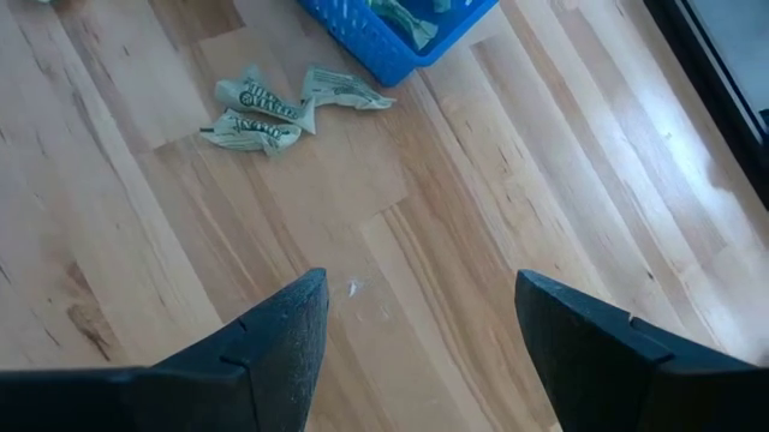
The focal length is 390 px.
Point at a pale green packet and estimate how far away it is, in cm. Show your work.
Pixel: (334, 88)
Edge pixels: (304, 83), (390, 104)
Apparent size = sqrt((390 - 304)**2 + (104 - 83)**2) = 89 px
True size ~ 5.3 cm
Depth = focal length * true size / apparent size = 390 * 5.3 / 89 = 23.2 cm
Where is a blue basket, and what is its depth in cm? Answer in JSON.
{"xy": [373, 40], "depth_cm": 22.2}
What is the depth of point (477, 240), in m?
0.250
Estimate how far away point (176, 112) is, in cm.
21.3
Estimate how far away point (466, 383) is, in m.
0.231
